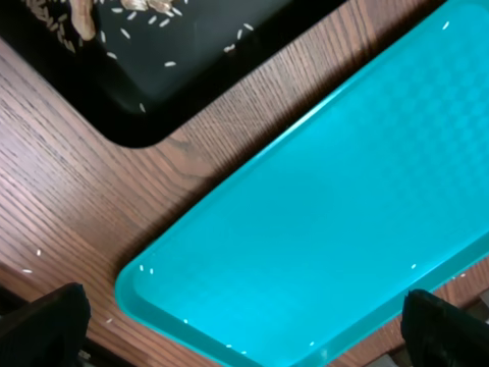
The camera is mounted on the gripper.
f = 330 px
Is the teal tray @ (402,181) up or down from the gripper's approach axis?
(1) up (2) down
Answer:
2
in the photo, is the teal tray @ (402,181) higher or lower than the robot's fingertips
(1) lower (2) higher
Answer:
2
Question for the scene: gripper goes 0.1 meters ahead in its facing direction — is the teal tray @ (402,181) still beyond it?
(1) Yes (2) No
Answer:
1
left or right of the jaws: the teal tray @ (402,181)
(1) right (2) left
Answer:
1
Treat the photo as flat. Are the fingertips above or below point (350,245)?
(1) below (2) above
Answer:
1
